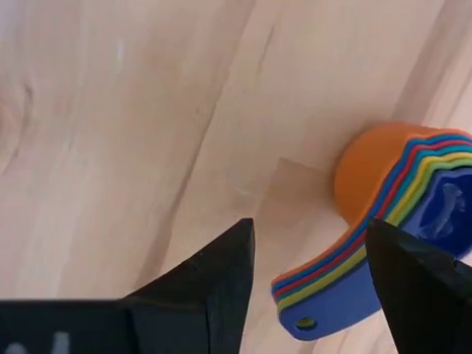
the measuring cups at x=438, y=187 lateral offset from the fingertips - 0.066m to the right.
the measuring cups at x=438, y=187 approach depth from fingertips - 0.055m.
